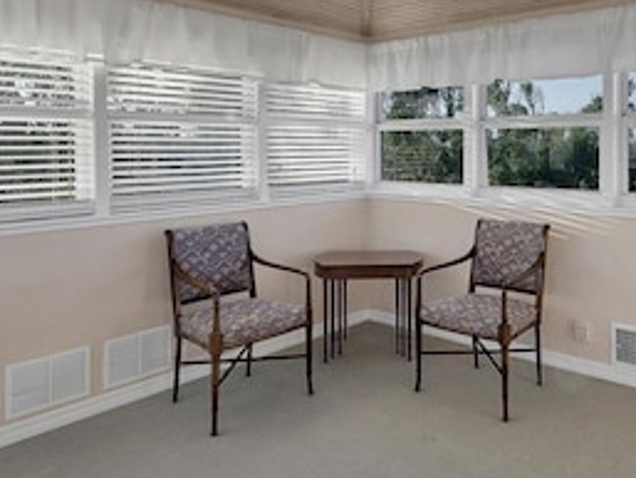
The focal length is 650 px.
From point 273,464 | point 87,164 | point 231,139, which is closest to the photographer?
point 273,464

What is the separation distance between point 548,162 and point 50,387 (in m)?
3.13

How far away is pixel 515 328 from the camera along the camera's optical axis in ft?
11.9

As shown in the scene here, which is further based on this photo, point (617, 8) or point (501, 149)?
point (501, 149)

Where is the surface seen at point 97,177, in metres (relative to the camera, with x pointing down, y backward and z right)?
(-0.37, -3.78, -1.14)

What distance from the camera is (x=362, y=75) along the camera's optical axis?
488cm

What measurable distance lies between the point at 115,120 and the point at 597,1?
9.42ft

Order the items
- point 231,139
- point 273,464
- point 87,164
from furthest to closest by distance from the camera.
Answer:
point 231,139, point 87,164, point 273,464

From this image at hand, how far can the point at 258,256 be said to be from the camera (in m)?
4.43

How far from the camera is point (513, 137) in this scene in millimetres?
4323

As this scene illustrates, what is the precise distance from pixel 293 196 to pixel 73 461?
212cm

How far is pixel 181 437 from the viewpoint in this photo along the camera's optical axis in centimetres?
349

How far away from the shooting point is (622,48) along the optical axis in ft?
11.1

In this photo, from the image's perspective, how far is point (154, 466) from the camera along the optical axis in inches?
127

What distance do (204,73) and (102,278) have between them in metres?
1.36

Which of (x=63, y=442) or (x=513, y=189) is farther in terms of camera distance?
(x=513, y=189)

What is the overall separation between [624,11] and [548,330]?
2030mm

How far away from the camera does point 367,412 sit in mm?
3595

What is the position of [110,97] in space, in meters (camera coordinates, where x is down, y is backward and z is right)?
(-0.82, -3.80, -1.11)

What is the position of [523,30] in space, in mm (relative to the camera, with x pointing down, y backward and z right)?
(-1348, -3872, 1336)

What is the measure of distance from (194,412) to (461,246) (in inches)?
77.6

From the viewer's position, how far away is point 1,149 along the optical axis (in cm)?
352
